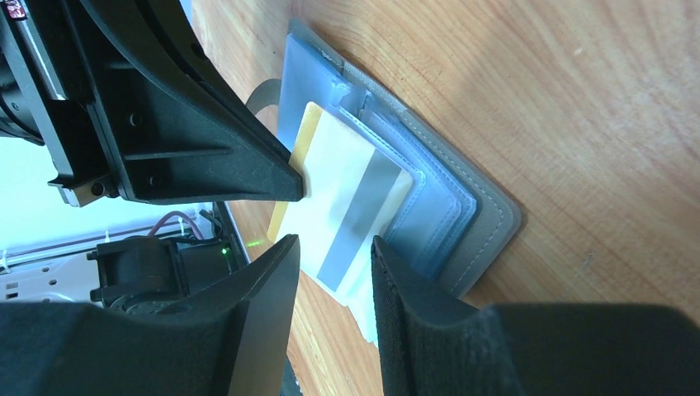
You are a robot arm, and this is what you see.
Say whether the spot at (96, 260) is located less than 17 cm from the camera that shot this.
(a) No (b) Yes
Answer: a
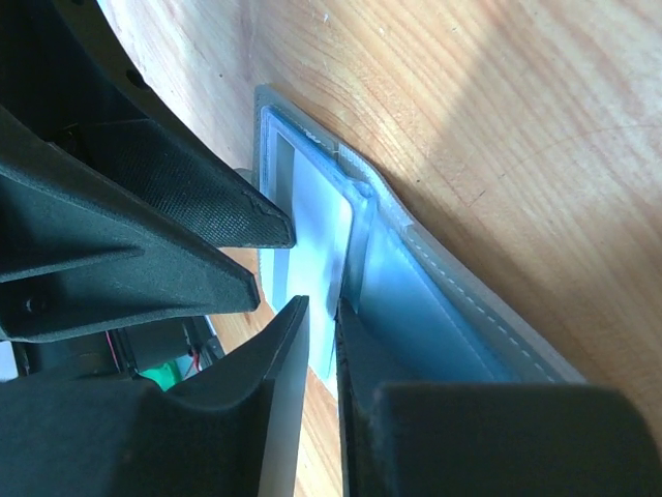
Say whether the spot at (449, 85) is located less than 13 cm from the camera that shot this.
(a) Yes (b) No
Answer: a
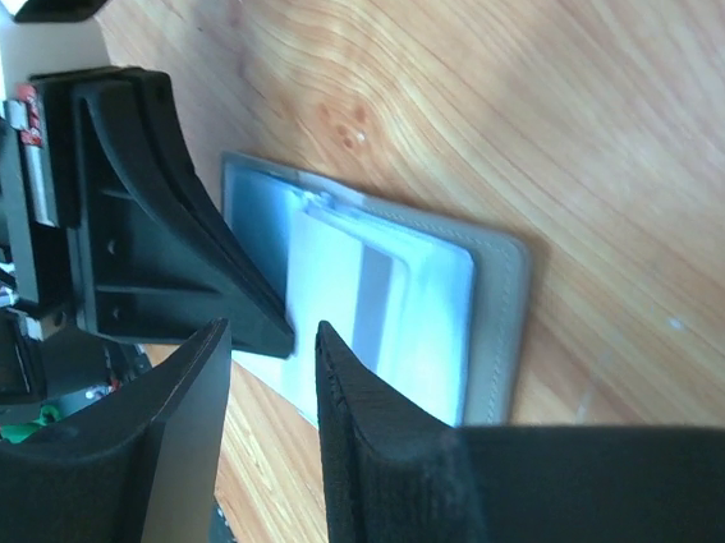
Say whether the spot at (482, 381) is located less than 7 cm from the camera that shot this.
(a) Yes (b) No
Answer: b
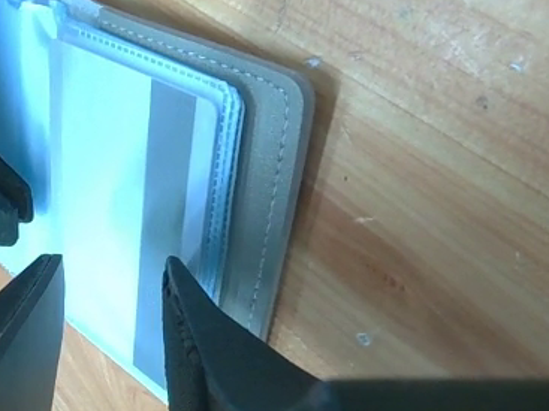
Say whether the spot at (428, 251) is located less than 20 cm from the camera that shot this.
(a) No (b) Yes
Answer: b
